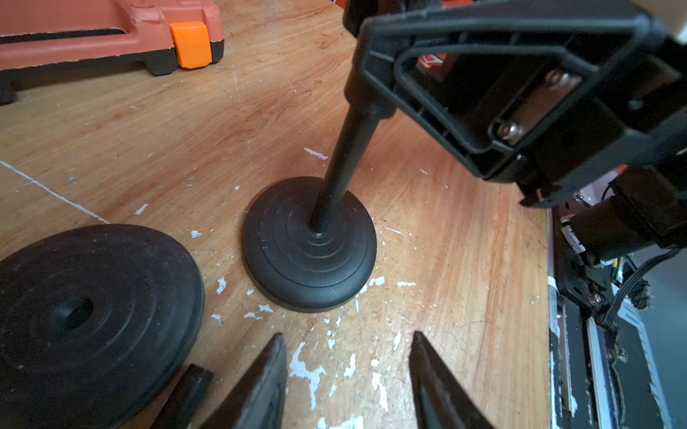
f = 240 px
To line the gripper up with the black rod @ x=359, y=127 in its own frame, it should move 0.6 centimetres right and 6.8 centimetres up.
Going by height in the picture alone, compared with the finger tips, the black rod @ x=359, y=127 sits higher.
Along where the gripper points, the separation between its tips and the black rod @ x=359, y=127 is 5.8 centimetres.
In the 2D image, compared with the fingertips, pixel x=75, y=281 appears higher.
